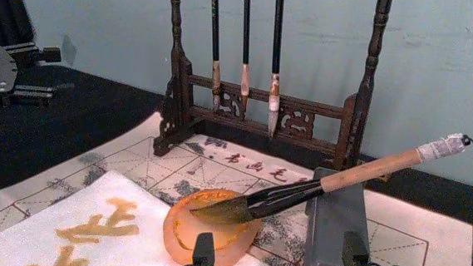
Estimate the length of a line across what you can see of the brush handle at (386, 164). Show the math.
Real size ≈ 11.0 cm
Edges: (321, 184), (463, 141)
Size in the image = √((463 − 321)² + (184 − 141)²) = 148 px
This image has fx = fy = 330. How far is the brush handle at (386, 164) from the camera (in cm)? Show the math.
Distance = focal length × real size / size in the image = 330 × 11.0 / 148 = 24.5 cm
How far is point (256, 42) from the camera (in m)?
0.517
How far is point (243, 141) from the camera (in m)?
0.502
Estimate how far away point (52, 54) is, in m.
0.412
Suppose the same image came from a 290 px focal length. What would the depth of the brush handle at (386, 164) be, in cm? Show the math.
Distance = focal length × real size / size in the image = 290 × 11.0 / 148 = 21.6 cm
